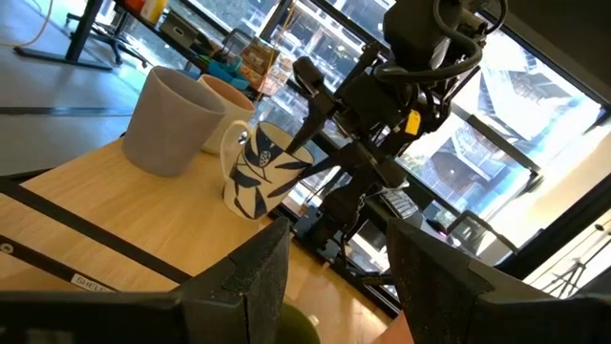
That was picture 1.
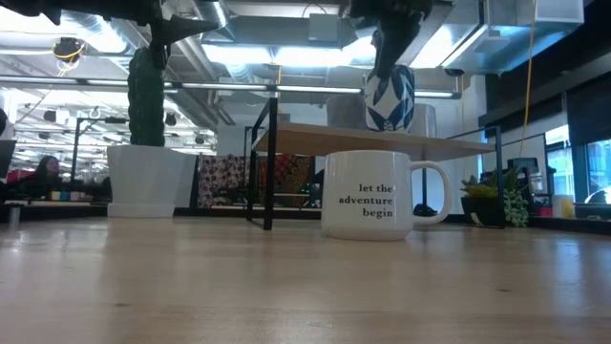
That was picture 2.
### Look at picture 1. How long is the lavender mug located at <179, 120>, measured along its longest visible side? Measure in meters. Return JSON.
{"estimate_m": 0.118}

